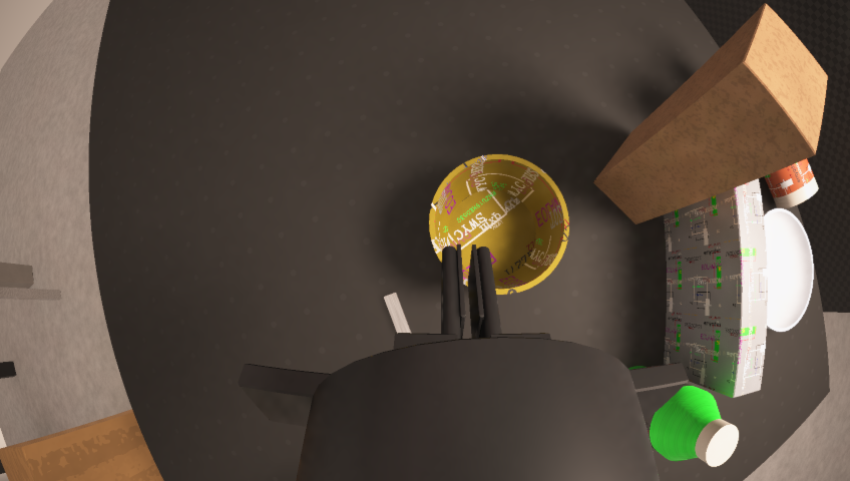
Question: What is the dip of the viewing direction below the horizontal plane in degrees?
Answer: 82 degrees

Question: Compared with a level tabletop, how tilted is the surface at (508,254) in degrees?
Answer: 0 degrees

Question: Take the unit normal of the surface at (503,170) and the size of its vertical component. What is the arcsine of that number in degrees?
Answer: 6 degrees

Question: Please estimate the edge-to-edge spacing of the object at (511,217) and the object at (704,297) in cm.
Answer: 13 cm

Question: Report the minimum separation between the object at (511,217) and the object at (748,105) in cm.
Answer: 6 cm

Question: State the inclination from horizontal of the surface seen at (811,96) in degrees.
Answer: 0 degrees

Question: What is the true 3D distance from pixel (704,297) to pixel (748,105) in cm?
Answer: 18 cm

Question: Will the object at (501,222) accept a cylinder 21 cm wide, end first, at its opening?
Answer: no

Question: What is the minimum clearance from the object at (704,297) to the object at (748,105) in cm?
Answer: 1 cm

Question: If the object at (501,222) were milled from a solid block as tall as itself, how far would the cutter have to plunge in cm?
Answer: 5 cm

